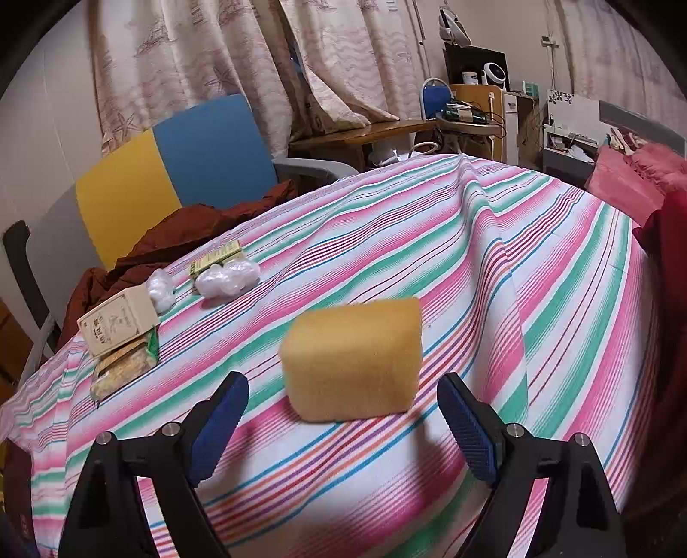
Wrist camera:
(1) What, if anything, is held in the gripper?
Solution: The gripper isn't holding anything.
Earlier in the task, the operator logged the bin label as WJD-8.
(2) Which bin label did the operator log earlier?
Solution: The operator logged the bin label WJD-8.
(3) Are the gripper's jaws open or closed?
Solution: The gripper is open, with its two jaws spread apart.
(4) Please estimate how far the yellow sponge at x=354, y=358 lies from the striped tablecloth at x=493, y=274. Roughly is fine.
Solution: About 124 millimetres.
(5) More than 50 millimetres wide: is that true of the yellow sponge at x=354, y=358? True or false?
Solution: True
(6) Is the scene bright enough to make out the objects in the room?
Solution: Yes, the scene is lit well enough to make out the objects.
